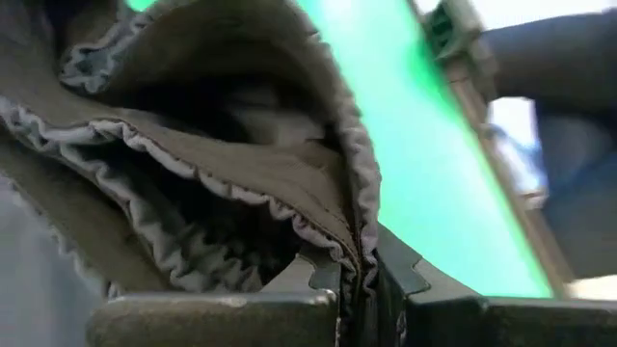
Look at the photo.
Input: whether the spot at pixel (x=519, y=255) is farther from the viewer than the spot at pixel (x=73, y=85)
Return a boolean.
Output: True
Input: is the camera less than 14 centimeters away from the spot at pixel (x=426, y=26)
Return a boolean.
Output: False
Input: in the picture how much farther away the spot at pixel (x=353, y=17) is than the spot at pixel (x=573, y=246)
No need to be exact. Tell me briefly.
Output: Depth-wise, the spot at pixel (x=353, y=17) exceeds the spot at pixel (x=573, y=246) by 7 centimeters.
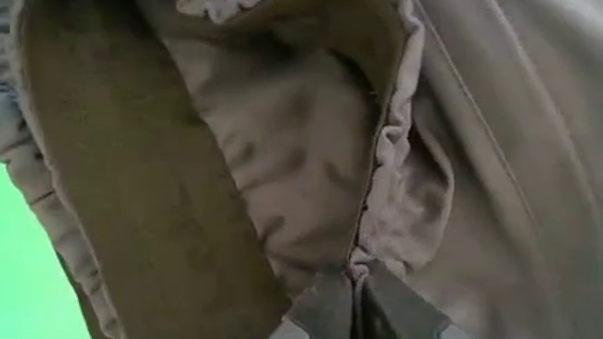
Input: is the camera less than 5.7 centimeters away from the spot at pixel (x=172, y=269)
Return a boolean.
Output: False
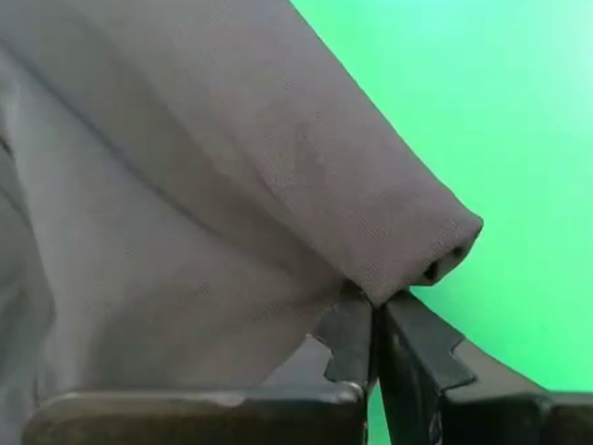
Input: is the camera less than 7 centimeters away from the spot at pixel (x=377, y=4)
Return a boolean.
Output: False
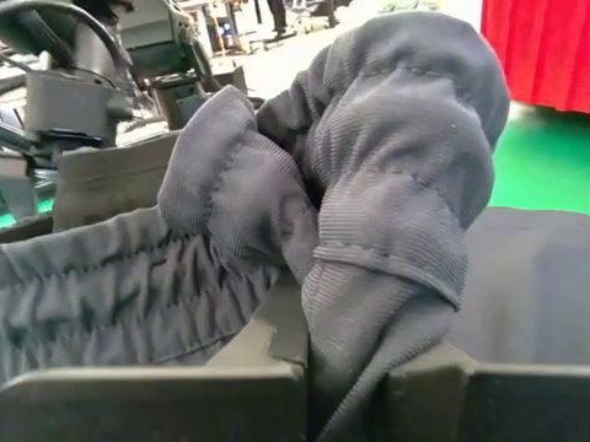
Input: is the camera less than 3.8 centimeters away from the spot at pixel (x=386, y=352)
Return a boolean.
Output: False
